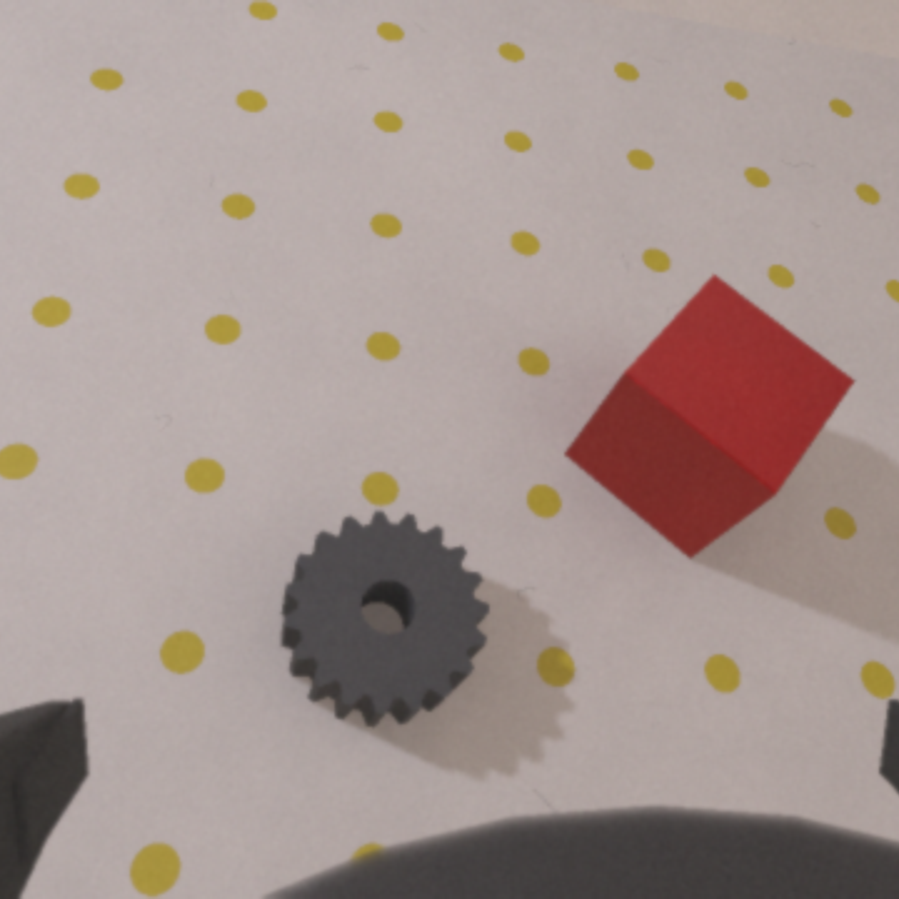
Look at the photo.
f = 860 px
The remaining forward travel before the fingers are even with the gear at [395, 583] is 6.3cm.
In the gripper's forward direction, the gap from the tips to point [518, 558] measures 8.5cm.
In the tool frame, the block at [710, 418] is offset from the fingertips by 4.9cm right, 2.6cm up and 7.1cm forward.
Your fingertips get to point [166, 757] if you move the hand 5.4cm left, 3.2cm down and 4.9cm forward.
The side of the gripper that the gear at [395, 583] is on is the left.
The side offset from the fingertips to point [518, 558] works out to 1.4cm right.
